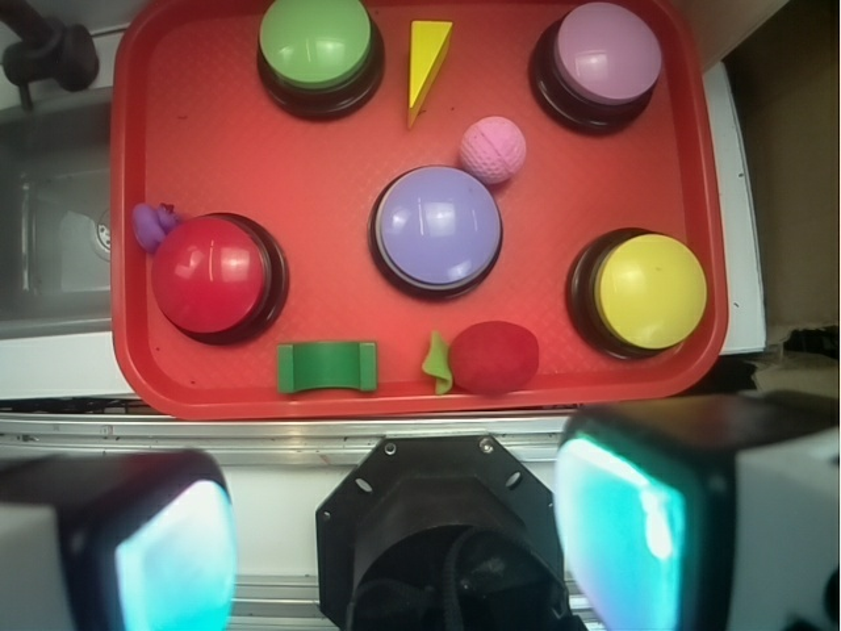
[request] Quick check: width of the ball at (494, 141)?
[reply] 4.0 cm.
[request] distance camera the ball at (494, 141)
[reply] 26.2 cm.
